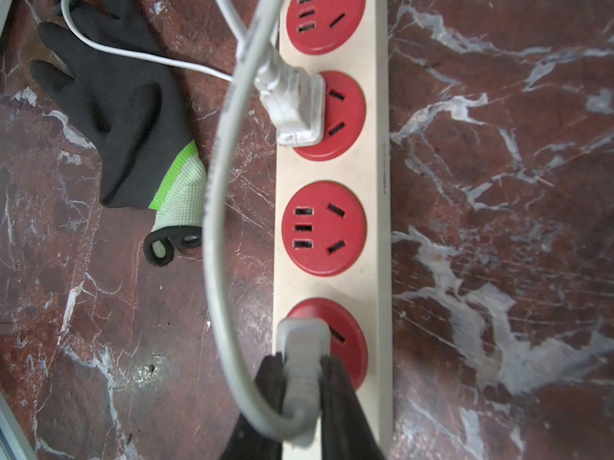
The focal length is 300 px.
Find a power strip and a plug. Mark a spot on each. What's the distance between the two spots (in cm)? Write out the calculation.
Power strip: at (322, 268), depth ≈ 12.1 cm
Plug: at (293, 90), depth ≈ 10.5 cm
Offset in the image plane ≈ 6.3 cm
Depth offset = 12.1 - 10.5 = 1.6 cm
Distance = √(offset in the image plane² + depth offset²) = √(6.3² + 1.6²) = 6.5 cm
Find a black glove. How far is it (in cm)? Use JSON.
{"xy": [155, 134], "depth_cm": 19.7}
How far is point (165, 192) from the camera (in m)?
0.190
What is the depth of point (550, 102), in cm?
11.9
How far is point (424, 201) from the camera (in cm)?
13.5
